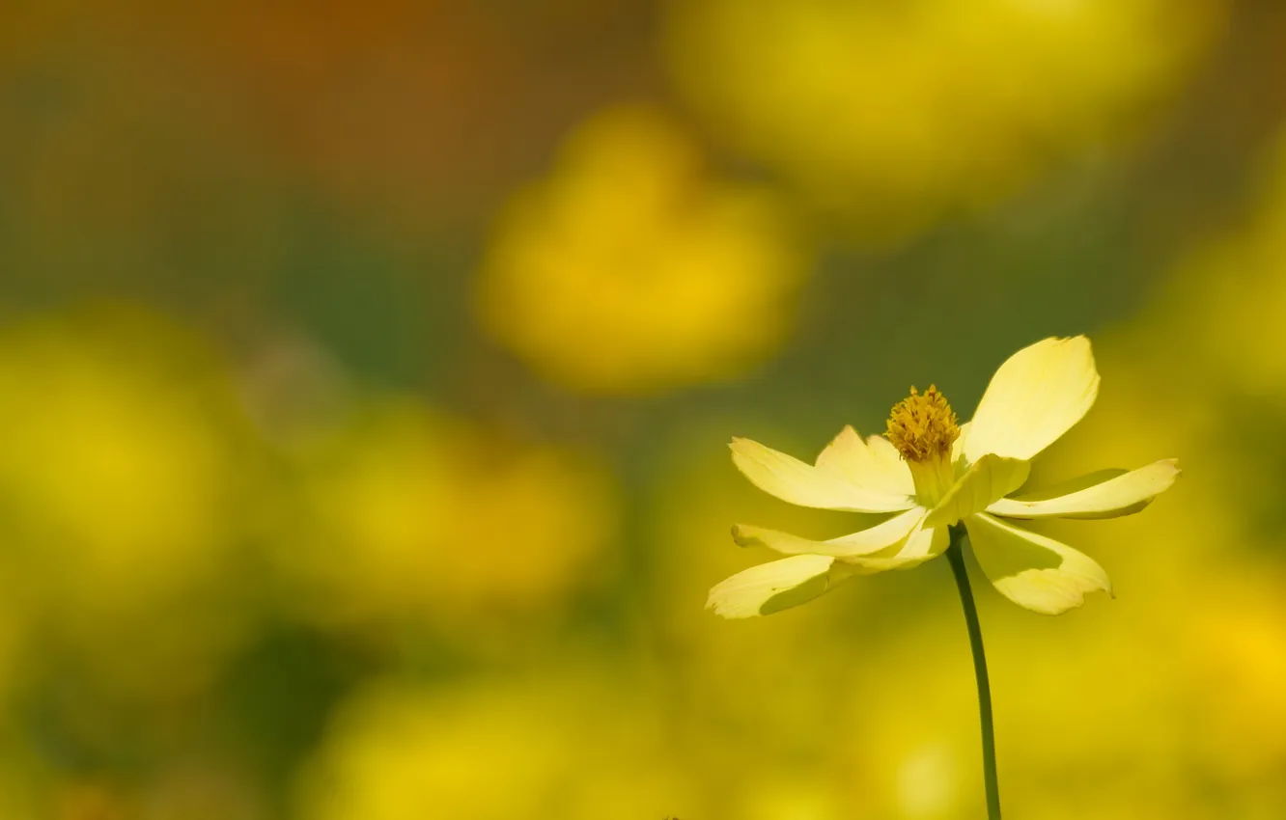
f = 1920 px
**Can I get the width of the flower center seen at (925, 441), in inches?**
0.4 in

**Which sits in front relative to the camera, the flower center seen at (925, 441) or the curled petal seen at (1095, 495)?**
the curled petal

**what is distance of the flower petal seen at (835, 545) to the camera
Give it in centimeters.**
22.6 cm

